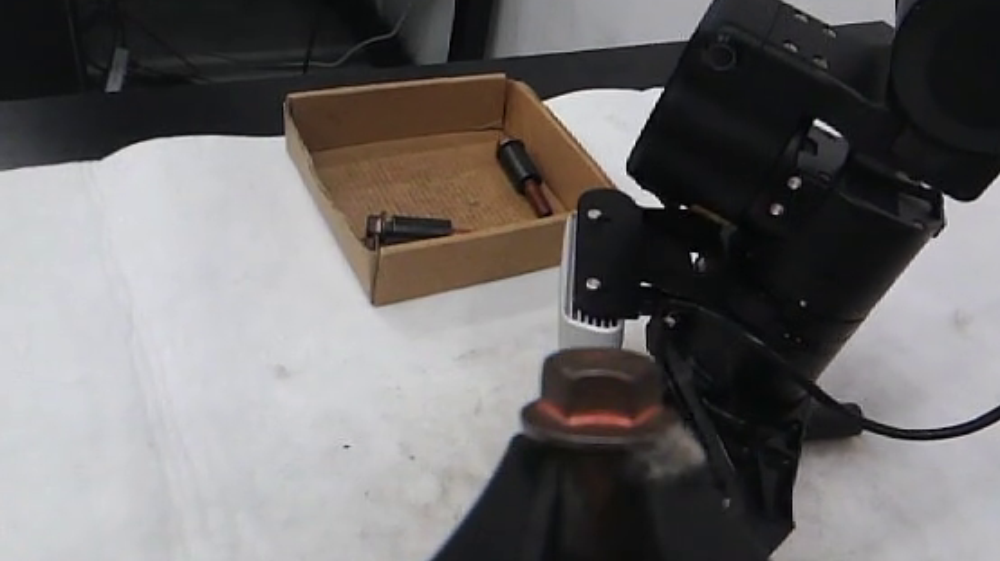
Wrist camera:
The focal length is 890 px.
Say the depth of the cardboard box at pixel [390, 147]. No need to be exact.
59cm.

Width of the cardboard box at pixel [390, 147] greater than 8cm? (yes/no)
Yes.

